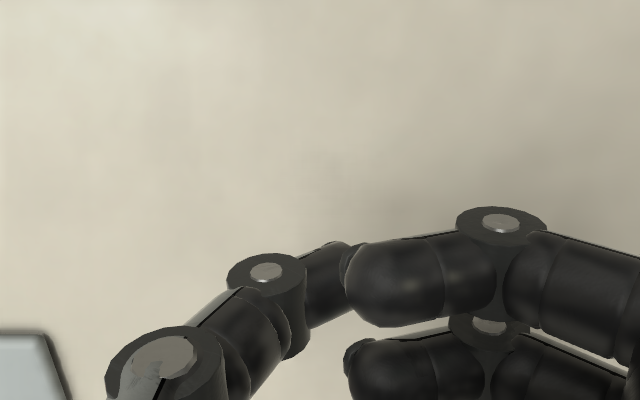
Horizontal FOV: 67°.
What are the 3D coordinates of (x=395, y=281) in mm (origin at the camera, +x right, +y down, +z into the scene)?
(12, 13, 79)

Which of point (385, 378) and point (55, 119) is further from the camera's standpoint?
point (55, 119)

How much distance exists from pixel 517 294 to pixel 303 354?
14.1 centimetres

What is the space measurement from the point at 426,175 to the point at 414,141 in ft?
0.044

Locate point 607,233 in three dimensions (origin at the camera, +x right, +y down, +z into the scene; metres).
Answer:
(0.104, 0.012, 0.174)

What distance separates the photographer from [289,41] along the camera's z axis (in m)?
0.153

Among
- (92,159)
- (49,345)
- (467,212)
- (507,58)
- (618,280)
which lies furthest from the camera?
(49,345)

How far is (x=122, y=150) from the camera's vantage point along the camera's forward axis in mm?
172

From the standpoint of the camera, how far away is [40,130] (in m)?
0.171

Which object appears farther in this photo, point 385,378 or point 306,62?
point 306,62

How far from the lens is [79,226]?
18.6 centimetres

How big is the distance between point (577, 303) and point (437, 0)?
0.105 metres

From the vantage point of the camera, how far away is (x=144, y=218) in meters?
0.183

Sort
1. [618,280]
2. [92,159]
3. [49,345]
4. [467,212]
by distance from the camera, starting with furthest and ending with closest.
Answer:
[49,345] → [92,159] → [467,212] → [618,280]

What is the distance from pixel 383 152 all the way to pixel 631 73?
8.1 centimetres

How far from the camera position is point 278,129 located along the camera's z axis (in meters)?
0.166

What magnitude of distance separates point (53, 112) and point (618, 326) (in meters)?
0.175

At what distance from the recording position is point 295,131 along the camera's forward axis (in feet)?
0.543

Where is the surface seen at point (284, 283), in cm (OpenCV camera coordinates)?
(-0.8, 1.9, 11.2)

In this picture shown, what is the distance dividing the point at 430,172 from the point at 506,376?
0.090m

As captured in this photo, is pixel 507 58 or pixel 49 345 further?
pixel 49 345

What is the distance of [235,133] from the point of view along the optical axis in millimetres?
167

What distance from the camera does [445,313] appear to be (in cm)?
8.4
